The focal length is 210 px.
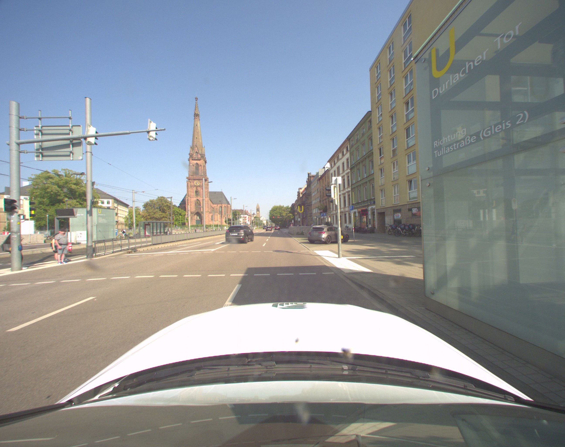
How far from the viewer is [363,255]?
32.7ft

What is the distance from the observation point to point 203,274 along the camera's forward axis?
21.4ft

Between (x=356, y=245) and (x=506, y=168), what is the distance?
1320 cm

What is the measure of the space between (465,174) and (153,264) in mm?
9908

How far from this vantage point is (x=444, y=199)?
3.01 m

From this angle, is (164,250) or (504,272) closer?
(504,272)

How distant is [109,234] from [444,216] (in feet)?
115

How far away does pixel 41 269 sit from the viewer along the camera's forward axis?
29.0 feet

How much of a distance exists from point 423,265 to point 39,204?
97107 millimetres

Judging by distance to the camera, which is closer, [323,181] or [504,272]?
[504,272]

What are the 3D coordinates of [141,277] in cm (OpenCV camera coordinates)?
(-423, 159, 617)

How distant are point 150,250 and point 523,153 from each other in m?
18.6

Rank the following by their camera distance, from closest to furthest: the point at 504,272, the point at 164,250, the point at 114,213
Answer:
the point at 504,272 → the point at 164,250 → the point at 114,213

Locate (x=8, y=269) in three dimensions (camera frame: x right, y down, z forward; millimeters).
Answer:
(-12846, 2133, 9756)

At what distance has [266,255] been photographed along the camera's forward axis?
10742mm

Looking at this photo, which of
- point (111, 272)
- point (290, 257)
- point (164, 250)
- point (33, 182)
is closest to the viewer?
point (111, 272)

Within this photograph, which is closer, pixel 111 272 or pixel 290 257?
pixel 111 272

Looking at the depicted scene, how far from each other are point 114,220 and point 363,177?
36110 mm

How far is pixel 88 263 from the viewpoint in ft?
33.0

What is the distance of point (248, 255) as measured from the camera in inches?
416

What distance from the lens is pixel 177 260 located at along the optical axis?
9415 millimetres

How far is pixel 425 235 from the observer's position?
3417 mm

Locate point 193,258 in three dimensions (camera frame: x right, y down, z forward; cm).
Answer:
(-436, 166, 995)
